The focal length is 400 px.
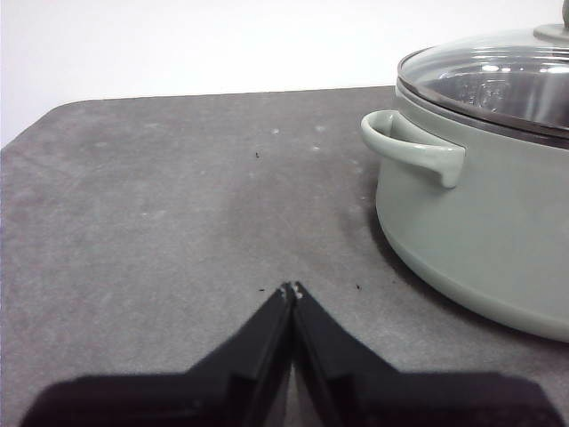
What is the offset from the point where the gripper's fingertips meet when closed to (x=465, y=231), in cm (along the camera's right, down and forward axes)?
(10.4, -1.6, 10.9)

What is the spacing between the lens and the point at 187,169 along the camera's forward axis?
49.7 centimetres

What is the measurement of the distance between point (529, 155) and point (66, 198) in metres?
0.434

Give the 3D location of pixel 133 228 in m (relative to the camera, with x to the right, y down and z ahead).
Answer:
(-0.151, 0.014, 0.388)

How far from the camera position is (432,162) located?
226 millimetres

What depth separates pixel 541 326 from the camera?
9.29 inches

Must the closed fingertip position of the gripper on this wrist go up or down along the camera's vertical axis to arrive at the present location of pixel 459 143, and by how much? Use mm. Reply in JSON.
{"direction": "up", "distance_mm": 66}

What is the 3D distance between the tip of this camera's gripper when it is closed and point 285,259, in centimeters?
21.0

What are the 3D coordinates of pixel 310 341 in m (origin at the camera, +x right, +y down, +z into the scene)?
(0.004, 0.029, 0.092)

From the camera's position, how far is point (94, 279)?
325 millimetres

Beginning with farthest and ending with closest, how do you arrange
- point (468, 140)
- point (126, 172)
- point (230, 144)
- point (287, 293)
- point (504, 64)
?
1. point (230, 144)
2. point (126, 172)
3. point (504, 64)
4. point (468, 140)
5. point (287, 293)

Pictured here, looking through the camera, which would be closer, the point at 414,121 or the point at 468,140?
the point at 468,140

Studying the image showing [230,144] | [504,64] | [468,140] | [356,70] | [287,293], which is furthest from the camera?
[356,70]

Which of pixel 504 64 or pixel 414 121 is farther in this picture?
pixel 504 64

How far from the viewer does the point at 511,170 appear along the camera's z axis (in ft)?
0.680

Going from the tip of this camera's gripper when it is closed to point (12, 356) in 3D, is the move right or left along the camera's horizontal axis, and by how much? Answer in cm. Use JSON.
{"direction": "left", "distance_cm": 18.2}

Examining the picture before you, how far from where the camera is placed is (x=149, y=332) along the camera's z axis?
0.913 feet

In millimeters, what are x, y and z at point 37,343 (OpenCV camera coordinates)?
(-170, 87, 272)

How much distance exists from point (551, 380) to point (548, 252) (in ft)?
0.276

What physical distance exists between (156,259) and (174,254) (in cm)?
1.6

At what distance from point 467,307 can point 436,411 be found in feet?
0.788

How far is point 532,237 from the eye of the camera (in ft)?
0.699

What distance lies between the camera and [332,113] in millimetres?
654

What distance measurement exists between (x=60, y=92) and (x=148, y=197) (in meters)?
0.456

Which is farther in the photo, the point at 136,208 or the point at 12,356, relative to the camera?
the point at 136,208

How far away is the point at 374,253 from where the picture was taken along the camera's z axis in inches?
13.58

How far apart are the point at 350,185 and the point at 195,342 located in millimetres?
249
